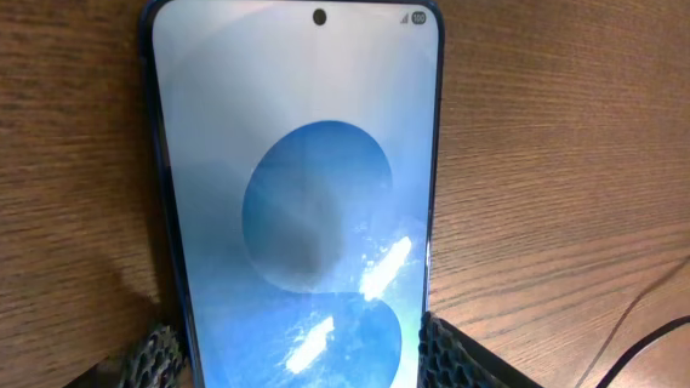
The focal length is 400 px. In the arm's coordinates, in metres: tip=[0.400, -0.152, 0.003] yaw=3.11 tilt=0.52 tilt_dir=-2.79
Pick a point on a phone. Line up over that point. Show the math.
Phone: pixel (292, 73)
Spot straight below the gripper: (290, 330)
Gap right in the picture ≈ 0.000 m
Gap up in the picture ≈ 0.061 m
Picture right, in the arm's axes = (cos(yaw), sin(yaw)) = (cos(3.11), sin(3.11)) = (-1.000, 0.032)
Picture up, in the arm's axes = (-sin(yaw), cos(yaw)) = (-0.032, -1.000)
Move = gap right × picture right + gap up × picture up = 0.000 × (-1.000, 0.032) + 0.061 × (-0.032, -1.000) = (-0.002, -0.061) m
New position = tip + move = (0.400, -0.152) + (-0.002, -0.061) = (0.398, -0.213) m
Distance to move = √((-0.002)² + (-0.061)²) = 0.061 m
Lined up to begin with (within 0.02 m)? 0.061 ≥ 0.02, so no
